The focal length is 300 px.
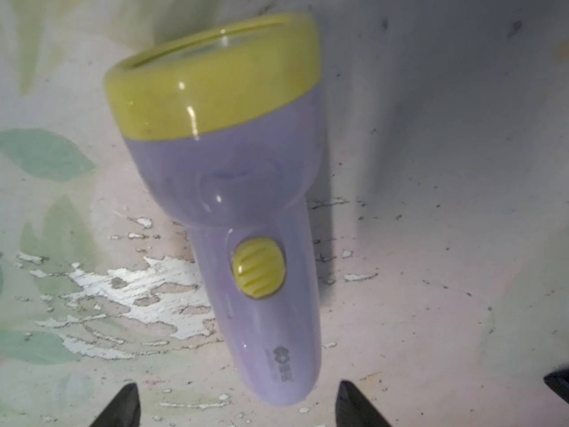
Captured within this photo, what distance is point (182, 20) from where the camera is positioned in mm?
79

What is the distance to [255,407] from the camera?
0.597 ft

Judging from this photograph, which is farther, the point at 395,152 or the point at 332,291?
the point at 332,291

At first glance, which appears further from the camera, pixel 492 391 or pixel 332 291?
pixel 492 391

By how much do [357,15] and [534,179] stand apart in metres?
0.11

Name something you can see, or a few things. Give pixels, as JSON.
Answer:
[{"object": "lilac flashlight", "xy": [237, 207]}]

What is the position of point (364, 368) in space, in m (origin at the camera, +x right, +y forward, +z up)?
(0.046, 0.189, -0.087)

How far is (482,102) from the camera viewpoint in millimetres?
118

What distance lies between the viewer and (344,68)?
0.321 ft

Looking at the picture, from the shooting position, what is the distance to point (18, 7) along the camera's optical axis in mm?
66

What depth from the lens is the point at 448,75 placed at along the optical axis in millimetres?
109

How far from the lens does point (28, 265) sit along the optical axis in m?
0.10

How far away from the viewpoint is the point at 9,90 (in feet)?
0.24

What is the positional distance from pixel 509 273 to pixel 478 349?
6.0cm

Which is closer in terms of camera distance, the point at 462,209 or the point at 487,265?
the point at 462,209

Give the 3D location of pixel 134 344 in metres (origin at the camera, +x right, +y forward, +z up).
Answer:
(-0.071, 0.131, -0.057)

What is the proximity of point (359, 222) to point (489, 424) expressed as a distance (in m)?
0.26

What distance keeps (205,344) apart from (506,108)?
15.2 cm
